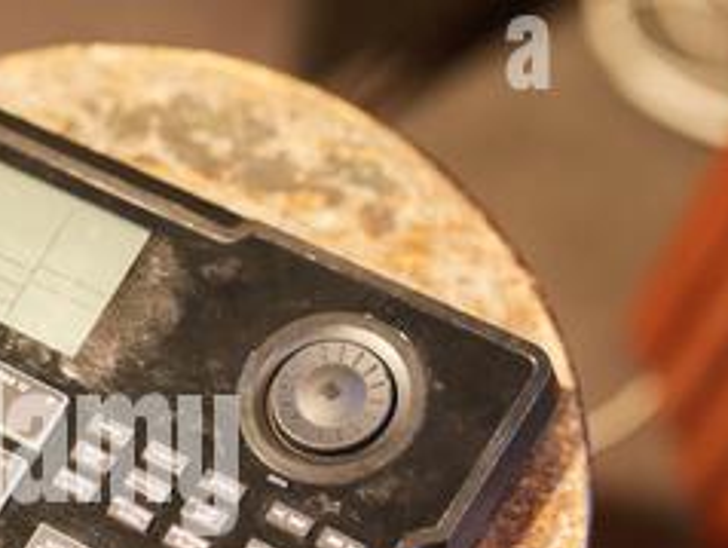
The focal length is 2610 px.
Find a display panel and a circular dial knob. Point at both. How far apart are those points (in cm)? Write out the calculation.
Display panel: at (13, 246), depth ≈ 89.7 cm
Circular dial knob: at (331, 396), depth ≈ 86.6 cm
Offset in the image plane ≈ 11.8 cm
Depth offset = 89.7 − 86.6 = 3.1 cm
Total distance = √(offset in the image plane² + depth offset²) = √(11.8² + 3.1²) = 12.2 cm
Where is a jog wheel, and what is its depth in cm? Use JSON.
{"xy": [331, 396], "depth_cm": 86.6}
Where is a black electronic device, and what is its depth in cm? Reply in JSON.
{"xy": [99, 482], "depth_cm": 86.2}
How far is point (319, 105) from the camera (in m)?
0.977
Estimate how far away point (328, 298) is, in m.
0.882
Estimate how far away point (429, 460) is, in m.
0.856
